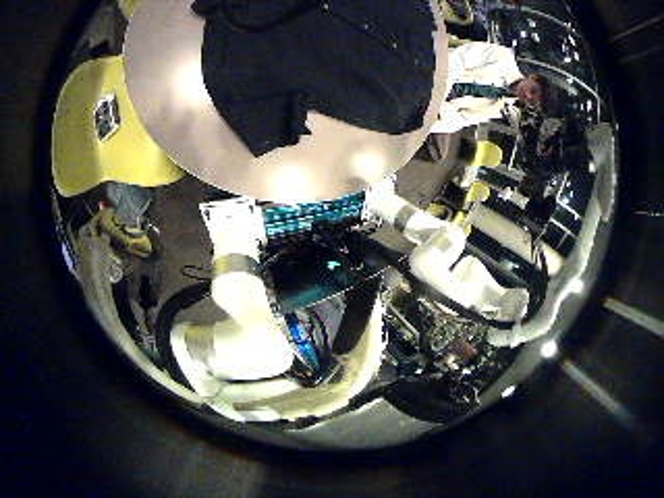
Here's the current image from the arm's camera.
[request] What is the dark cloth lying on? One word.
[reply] Table
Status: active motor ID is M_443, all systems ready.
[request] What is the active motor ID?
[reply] M_443
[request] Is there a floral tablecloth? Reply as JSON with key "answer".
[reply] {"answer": "no"}
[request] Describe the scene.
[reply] A fisheye view shows a dark cloth spread on a round, pale table, with white robot arms below it. A yellow rounded surface is at the left, and someone in white is at the upper right. The edges of the picture are dark.
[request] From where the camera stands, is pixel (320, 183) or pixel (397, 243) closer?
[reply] The nearer one is pixel (320, 183).
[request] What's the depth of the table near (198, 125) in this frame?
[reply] Close to 7.5 inches.
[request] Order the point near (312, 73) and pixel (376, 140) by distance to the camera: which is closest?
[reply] The point near (312, 73), it seems.
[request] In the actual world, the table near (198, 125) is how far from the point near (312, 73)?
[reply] It's about 8.1 inches.
